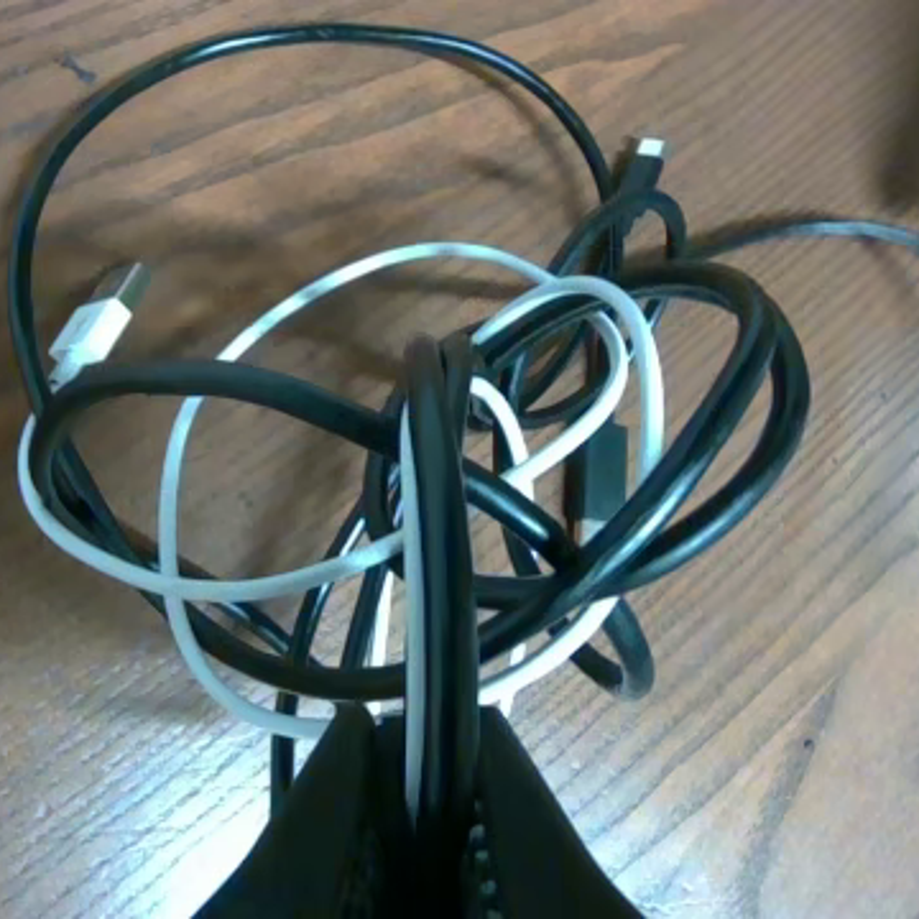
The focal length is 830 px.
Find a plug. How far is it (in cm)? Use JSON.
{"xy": [95, 328], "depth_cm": 18.5}
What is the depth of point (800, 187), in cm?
27.2
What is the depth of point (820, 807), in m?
0.236
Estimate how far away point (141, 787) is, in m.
0.178
